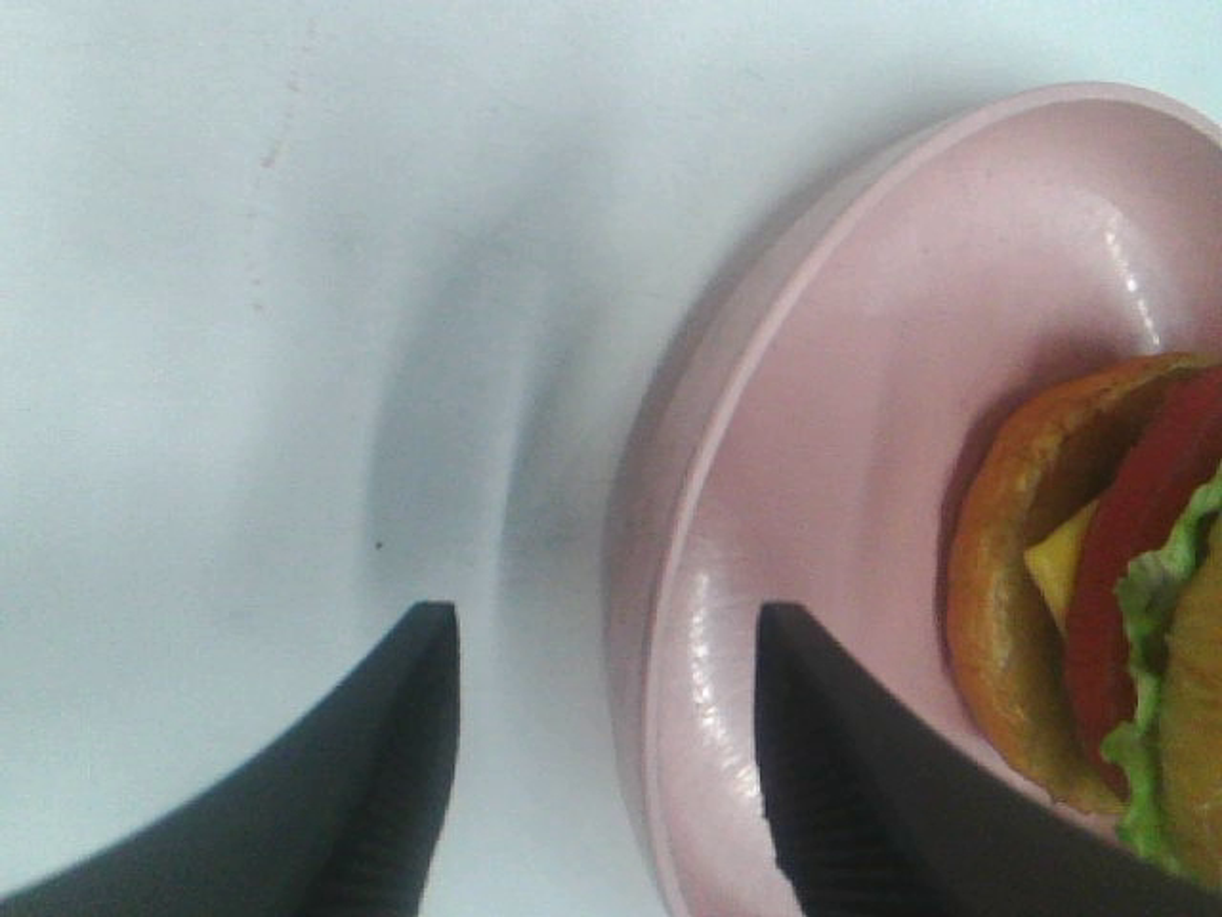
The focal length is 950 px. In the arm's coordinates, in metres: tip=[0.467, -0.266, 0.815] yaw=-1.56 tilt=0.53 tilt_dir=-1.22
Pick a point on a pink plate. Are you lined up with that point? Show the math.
Pink plate: at (1033, 243)
Spot straight below the gripper: (460, 552)
Error right in the picture ≈ 0.135 m
Error up in the picture ≈ 0.053 m
Picture right, in the arm's axes = (cos(yaw), sin(yaw)) = (cos(-1.56), sin(-1.56)) = (0.011, -1.000)
Picture up, in the arm's axes = (-sin(yaw), cos(yaw)) = (1.000, 0.011)
Move = error right × picture right + error up × picture up = 0.135 × (0.011, -1.000) + 0.053 × (1.000, 0.011) = (0.054, -0.134) m
New position = tip + move = (0.467, -0.266) + (0.054, -0.134) = (0.521, -0.400) m
Distance to move = √(0.054² + (-0.134)²) = 0.144 m
Lined up (within 0.02 m)? 0.144 ≥ 0.02, so no
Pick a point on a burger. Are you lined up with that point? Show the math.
Burger: at (1083, 568)
Spot straight below the gripper: (460, 552)
Error right in the picture ≈ 0.106 m
Error up in the picture ≈ -0.006 m
Picture right, in the arm's axes = (cos(yaw), sin(yaw)) = (cos(-1.56), sin(-1.56)) = (0.011, -1.000)
Picture up, in the arm's axes = (-sin(yaw), cos(yaw)) = (1.000, 0.011)
Move = error right × picture right + error up × picture up = 0.106 × (0.011, -1.000) + (-0.006) × (1.000, 0.011) = (-0.005, -0.106) m
New position = tip + move = (0.467, -0.266) + (-0.005, -0.106) = (0.462, -0.372) m
Distance to move = √((-0.005)² + (-0.106)²) = 0.106 m
Lined up (within 0.02 m)? 0.106 ≥ 0.02, so no
